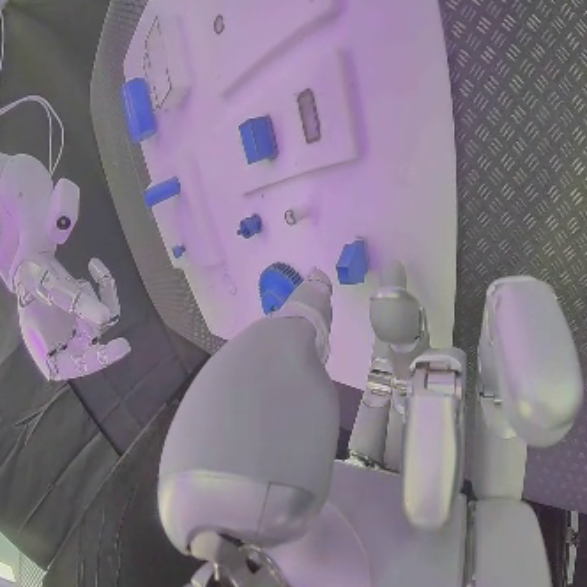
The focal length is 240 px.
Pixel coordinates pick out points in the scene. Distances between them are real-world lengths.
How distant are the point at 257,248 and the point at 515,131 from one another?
0.204 metres

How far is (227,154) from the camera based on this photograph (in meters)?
0.192

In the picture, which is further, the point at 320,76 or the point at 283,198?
the point at 283,198

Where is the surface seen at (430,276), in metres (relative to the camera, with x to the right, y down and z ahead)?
(0.079, -0.010, 0.125)

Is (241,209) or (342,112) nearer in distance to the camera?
(342,112)

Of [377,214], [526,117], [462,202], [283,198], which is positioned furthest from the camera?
[283,198]

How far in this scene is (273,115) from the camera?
14.4 centimetres

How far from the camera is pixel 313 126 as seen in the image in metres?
0.128

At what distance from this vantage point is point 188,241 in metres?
0.288

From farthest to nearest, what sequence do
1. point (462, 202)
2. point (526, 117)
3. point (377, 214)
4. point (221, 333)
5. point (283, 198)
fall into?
1. point (221, 333)
2. point (283, 198)
3. point (377, 214)
4. point (462, 202)
5. point (526, 117)

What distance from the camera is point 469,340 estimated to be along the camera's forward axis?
0.404ft

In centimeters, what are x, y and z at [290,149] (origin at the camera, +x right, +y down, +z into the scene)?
(-0.4, -7.4, 14.6)

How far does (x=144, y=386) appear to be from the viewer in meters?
1.133

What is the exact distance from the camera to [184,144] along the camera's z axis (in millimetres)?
232

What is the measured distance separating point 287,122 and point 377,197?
6.8cm

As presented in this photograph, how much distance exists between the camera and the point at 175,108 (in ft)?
0.730

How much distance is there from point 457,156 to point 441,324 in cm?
8.1

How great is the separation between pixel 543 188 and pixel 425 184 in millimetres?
62

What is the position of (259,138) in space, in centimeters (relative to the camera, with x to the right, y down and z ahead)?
(-2.4, -7.7, 14.2)

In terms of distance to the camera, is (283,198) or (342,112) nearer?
(342,112)

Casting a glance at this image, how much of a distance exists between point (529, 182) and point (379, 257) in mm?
94

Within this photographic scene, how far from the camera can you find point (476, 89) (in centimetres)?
7.7

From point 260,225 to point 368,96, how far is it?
0.122 m
